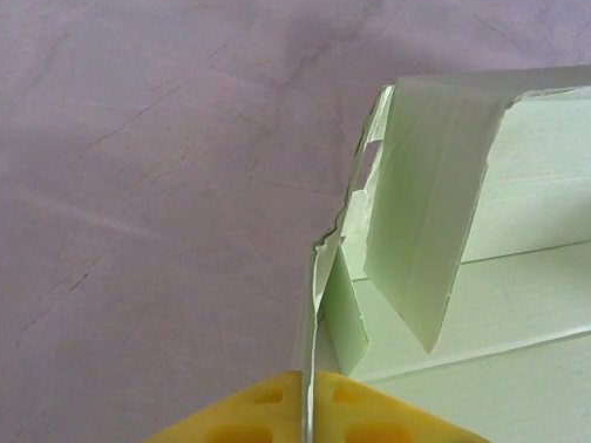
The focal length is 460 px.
Guess how far point (439, 424) is from the lens.
=> 69 mm
What margin of depth does point (355, 38) have over point (182, 290)?
=> 107 mm
Point (54, 293) and point (70, 128): which is further from the camera?
=> Point (70, 128)
How far from the camera would you say point (543, 212) is?
=> 177 mm
How far from the camera would you say point (524, 406) is?
=> 159 mm
In three-dimensional space, how far apart are point (524, 406) and point (543, 212)?
=> 73 mm
